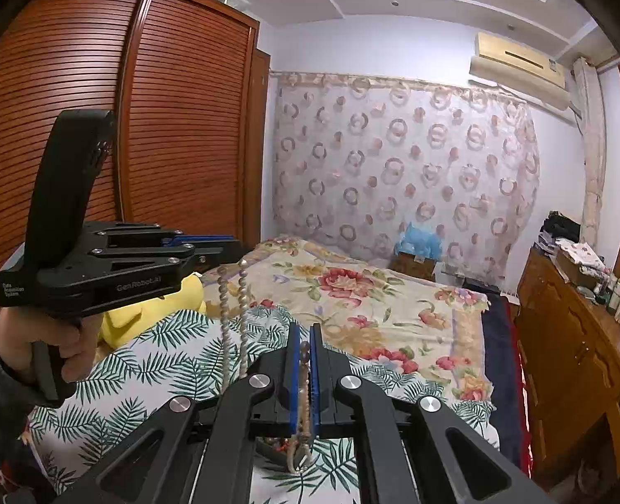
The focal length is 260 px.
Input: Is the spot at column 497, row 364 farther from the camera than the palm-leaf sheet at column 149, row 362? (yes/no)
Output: Yes
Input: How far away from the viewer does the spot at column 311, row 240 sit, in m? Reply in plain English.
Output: The range from the camera to the spot at column 311, row 240 is 2.38 m.
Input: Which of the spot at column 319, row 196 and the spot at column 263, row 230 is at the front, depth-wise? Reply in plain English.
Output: Measured from the camera, the closer of the spot at column 319, row 196 and the spot at column 263, row 230 is the spot at column 319, row 196.
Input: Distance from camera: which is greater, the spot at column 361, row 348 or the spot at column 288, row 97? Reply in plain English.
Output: Ranking the spot at column 361, row 348 and the spot at column 288, row 97 by depth, the farther comes out as the spot at column 288, row 97.
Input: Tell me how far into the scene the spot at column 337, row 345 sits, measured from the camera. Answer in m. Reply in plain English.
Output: The spot at column 337, row 345 lies at roughly 0.83 m from the camera.
